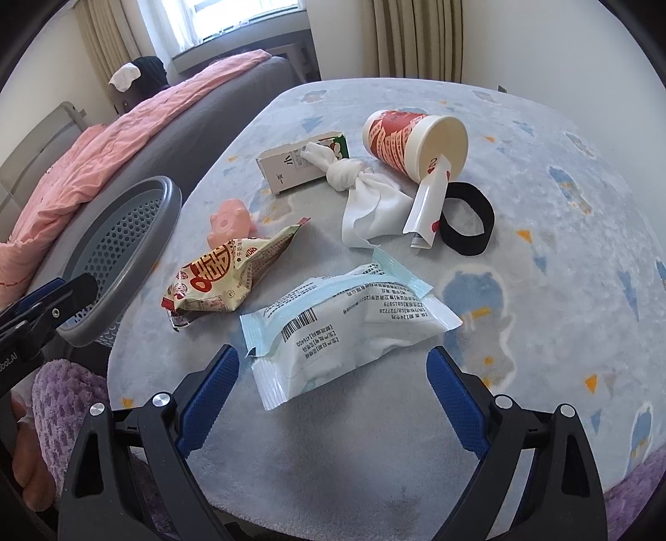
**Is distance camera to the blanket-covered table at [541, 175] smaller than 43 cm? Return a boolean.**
true

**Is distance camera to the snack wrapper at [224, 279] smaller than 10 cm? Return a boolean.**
false

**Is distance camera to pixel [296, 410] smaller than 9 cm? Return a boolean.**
false

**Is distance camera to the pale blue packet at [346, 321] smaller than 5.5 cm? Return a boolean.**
false

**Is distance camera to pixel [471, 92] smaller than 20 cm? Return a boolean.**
false

